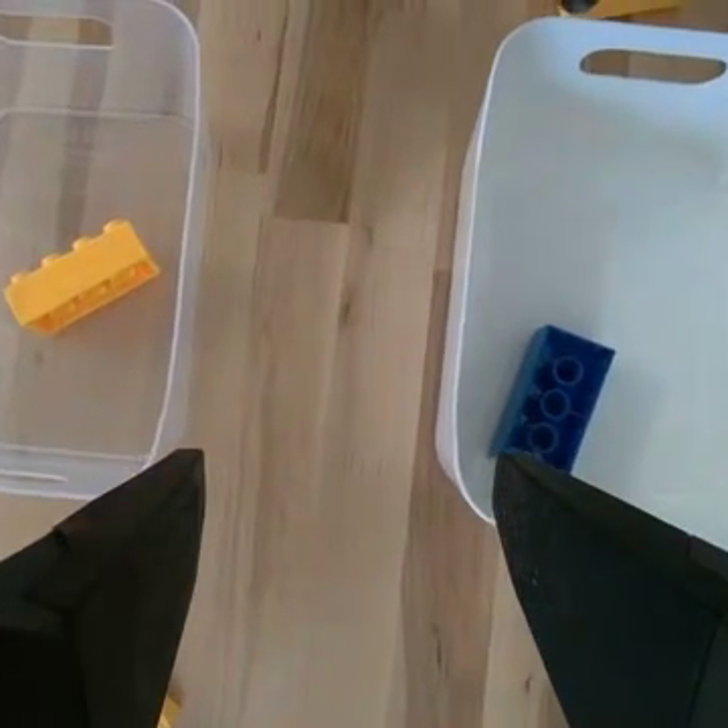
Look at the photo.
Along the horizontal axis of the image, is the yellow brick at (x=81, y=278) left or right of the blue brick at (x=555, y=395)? left
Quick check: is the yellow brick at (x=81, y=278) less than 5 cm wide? yes
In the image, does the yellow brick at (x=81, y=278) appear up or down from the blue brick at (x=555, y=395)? up
